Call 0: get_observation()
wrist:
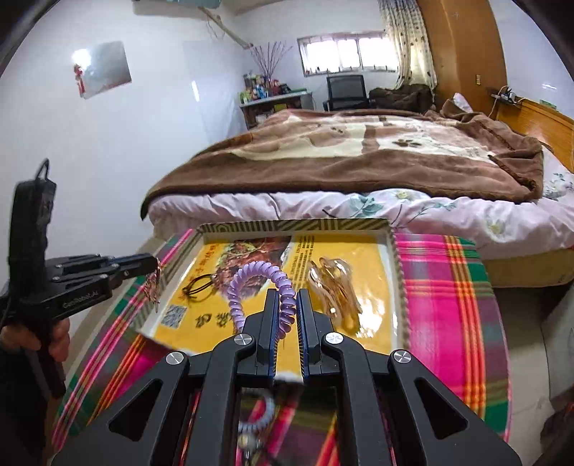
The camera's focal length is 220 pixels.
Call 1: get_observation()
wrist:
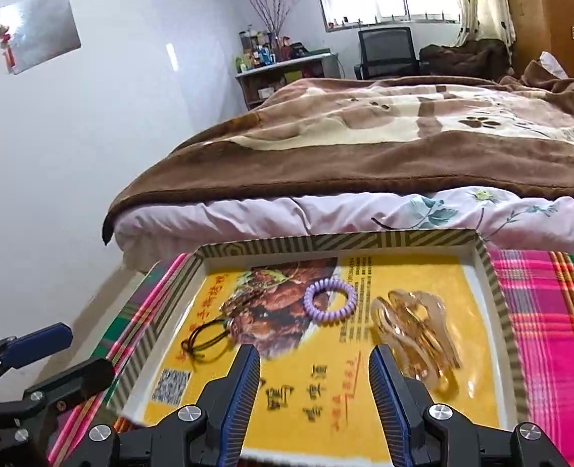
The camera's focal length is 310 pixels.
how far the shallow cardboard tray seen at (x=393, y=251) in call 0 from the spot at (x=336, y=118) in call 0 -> About 141.8 cm
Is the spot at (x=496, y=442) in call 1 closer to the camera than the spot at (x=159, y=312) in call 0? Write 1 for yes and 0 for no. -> 1
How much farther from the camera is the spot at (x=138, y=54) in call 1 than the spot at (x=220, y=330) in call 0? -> 117.9 cm
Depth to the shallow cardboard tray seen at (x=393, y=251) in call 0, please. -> About 26.0 cm
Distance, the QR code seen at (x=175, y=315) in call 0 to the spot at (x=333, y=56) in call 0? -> About 287.4 cm
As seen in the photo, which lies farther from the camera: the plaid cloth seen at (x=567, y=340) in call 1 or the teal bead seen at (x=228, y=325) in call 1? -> The teal bead
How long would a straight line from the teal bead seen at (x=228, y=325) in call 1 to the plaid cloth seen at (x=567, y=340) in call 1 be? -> About 32.7 cm
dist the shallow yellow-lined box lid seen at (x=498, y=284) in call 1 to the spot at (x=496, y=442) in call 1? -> About 19.6 cm
